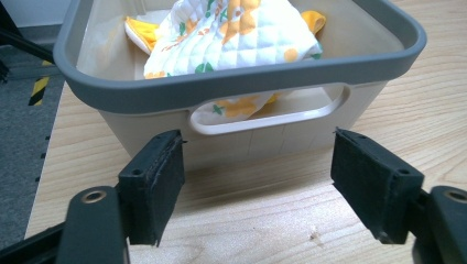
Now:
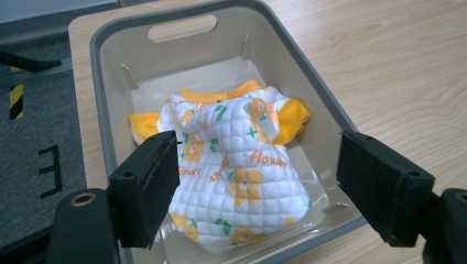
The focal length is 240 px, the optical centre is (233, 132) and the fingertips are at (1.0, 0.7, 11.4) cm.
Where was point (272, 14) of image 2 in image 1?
out of view
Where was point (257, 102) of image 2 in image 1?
out of view
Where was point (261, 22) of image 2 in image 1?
out of view
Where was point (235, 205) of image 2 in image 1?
[223, 44]
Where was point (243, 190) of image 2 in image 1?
[236, 22]
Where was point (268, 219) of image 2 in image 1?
[263, 53]
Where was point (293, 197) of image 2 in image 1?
[297, 23]
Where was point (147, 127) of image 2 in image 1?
[144, 31]
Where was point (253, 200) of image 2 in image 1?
[246, 30]
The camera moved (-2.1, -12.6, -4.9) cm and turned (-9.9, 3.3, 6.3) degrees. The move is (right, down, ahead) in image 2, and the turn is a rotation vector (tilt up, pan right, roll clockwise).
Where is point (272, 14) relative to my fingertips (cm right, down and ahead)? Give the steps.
In image 1: out of view, so can't triangulate
Depth ~ 26.5 cm
Right of the camera = (x - centre x) * depth / focal length = (272 - 233) * 26.5 / 240 = 4.3 cm
Down from the camera = (y - centre y) * depth / focal length = (14 - 132) * 26.5 / 240 = -13.0 cm
Offset = (right, down, depth) - fingertips = (4.3, -13.0, 26.5) - (1.0, 0.7, 11.4) = (3.3, -13.7, 15.1) cm
If I closed now, would that point be between the fingertips? no
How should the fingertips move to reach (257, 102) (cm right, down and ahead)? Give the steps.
In image 1: out of view, so can't triangulate
Depth ~ 19.3 cm
Right of the camera = (x - centre x) * depth / focal length = (257 - 233) * 19.3 / 240 = 1.9 cm
Down from the camera = (y - centre y) * depth / focal length = (102 - 132) * 19.3 / 240 = -2.4 cm
Offset = (right, down, depth) - fingertips = (1.9, -2.4, 19.3) - (1.0, 0.7, 11.4) = (0.9, -3.1, 7.9) cm
If I closed now, would that point be between the fingertips? no
